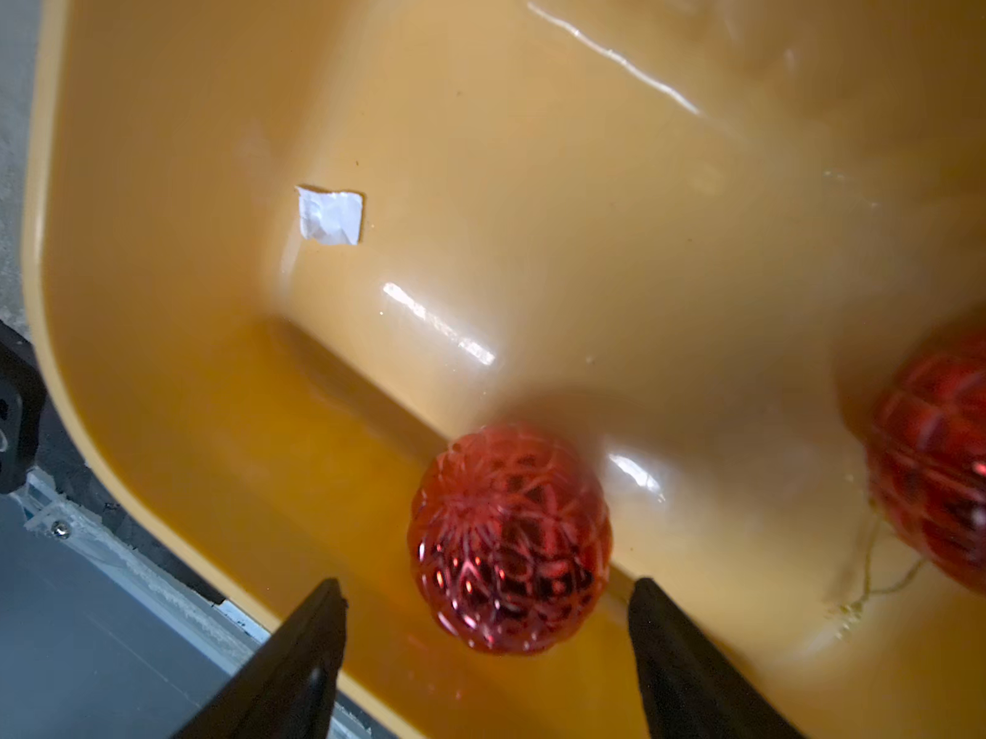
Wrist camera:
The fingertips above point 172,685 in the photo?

Yes.

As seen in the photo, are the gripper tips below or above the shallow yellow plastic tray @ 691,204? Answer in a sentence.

The gripper tips appear below the shallow yellow plastic tray @ 691,204 in the photo.

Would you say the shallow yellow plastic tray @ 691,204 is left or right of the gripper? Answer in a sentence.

To line up with the shallow yellow plastic tray @ 691,204, the gripper must shift right.

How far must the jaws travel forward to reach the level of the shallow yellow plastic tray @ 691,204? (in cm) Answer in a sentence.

The gripper's remaining advance to be level with the shallow yellow plastic tray @ 691,204 is 5.4 cm.

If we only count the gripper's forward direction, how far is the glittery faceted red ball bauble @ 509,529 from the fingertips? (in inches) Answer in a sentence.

In the gripper's forward direction, the gap from the tips to the glittery faceted red ball bauble @ 509,529 measures 0.4 in.

